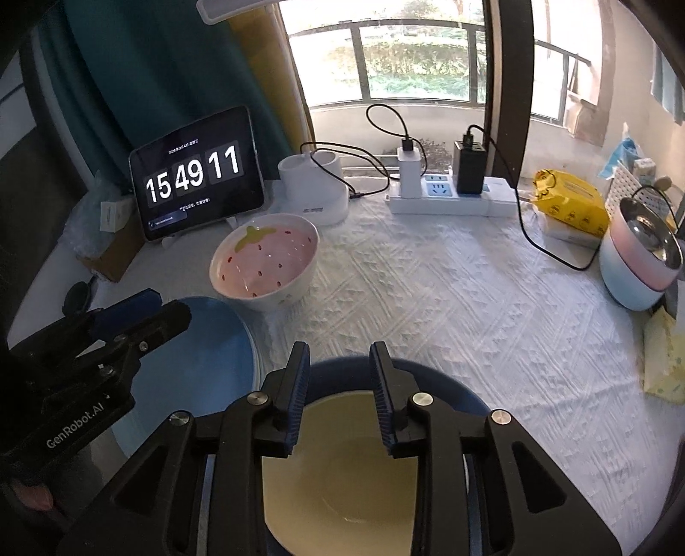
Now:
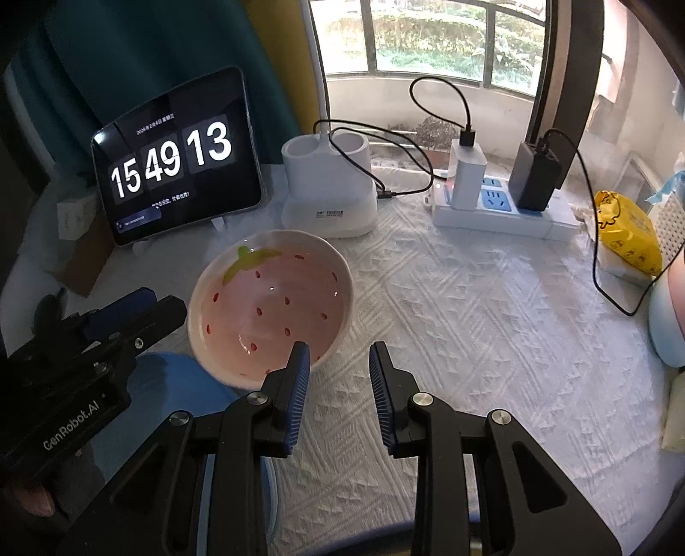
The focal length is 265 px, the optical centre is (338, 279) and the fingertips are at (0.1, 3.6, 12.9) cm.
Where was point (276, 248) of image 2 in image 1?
[273, 226]
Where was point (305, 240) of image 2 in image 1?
[291, 219]
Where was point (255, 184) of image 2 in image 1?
[259, 191]
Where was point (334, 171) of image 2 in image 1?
[315, 179]
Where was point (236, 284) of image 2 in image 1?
[245, 253]
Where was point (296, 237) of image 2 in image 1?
[286, 218]
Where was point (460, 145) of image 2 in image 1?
[403, 150]
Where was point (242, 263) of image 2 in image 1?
[249, 238]
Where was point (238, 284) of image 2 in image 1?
[245, 254]
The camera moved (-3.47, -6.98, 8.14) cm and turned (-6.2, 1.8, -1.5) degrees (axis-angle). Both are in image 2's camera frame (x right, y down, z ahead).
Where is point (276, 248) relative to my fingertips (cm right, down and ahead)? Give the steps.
In image 1: (273, 226)
Lens distortion: small
Without the rotation = (273, 226) rotated by (6.2, -1.8, 1.5) degrees = (264, 193)
Disparity in y = 193 - 248 = -55 px
Pixels from centre = 193 - 279 = -86 px
Depth = (focal length * move down - pixels from centre * move ahead) / disparity = (265 * (-6.98) - (-86) * 8.14) / (-55) = (-1849.7 - (-700.04)) / (-55) = -1149.66 / (-55) = 20.9 cm
Right of the camera: about -5.0 cm
Down from the camera: about -2.6 cm
From the fingertips = (right, down, depth) - fingertips = (-5.0, -2.6, 20.9) - (0.1, 3.6, 12.9) = (-5.1, -6.2, 8.0) cm
Is that point where the fingertips would close? no
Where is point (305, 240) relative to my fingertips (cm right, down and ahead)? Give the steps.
In image 1: (291, 219)
Lens distortion: small
Without the rotation = (291, 219) rotated by (6.2, -1.8, 1.5) degrees = (283, 186)
Disparity in y = 186 - 240 = -54 px
Pixels from centre = 186 - 279 = -93 px
Depth = (focal length * move down - pixels from centre * move ahead) / disparity = (265 * (-6.98) - (-93) * 8.14) / (-54) = (-1849.7 - (-757.02)) / (-54) = -1092.68 / (-54) = 20.2 cm
Right of the camera: about -2.6 cm
Down from the camera: about -3.1 cm
From the fingertips = (right, down, depth) - fingertips = (-2.6, -3.1, 20.2) - (0.1, 3.6, 12.9) = (-2.7, -6.7, 7.3) cm
Is that point where the fingertips would close? no
